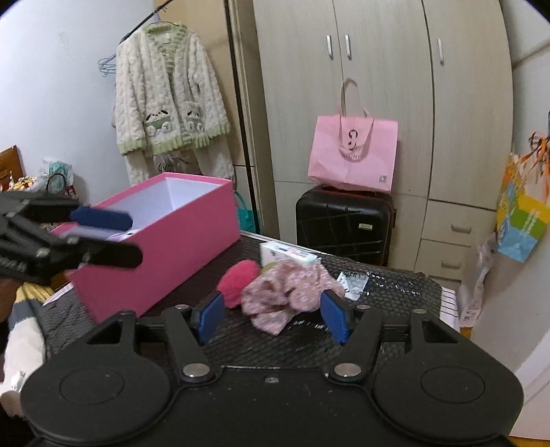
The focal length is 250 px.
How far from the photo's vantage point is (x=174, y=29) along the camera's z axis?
33.39 inches

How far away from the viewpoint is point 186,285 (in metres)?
0.36

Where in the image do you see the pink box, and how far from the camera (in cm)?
[162,251], 32.1 cm

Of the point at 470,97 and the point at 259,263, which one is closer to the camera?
the point at 259,263

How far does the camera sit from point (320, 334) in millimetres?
266

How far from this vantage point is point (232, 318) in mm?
302

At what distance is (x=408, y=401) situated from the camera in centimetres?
3.9

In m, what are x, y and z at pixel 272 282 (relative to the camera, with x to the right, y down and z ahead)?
(0.001, 0.043, 0.253)

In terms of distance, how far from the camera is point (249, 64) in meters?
1.10

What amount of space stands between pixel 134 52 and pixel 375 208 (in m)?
1.18

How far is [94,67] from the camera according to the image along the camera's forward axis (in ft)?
3.33

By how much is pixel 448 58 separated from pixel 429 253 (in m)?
0.83

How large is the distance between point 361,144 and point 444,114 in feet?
1.19

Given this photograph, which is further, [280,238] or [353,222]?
[280,238]

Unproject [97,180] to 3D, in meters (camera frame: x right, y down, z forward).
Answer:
(-1.109, -0.380, 1.337)

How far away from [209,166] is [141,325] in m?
1.37

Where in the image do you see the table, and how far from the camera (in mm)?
(388, 292), 305 mm

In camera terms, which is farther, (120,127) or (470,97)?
(120,127)

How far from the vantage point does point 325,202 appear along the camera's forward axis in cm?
90.8
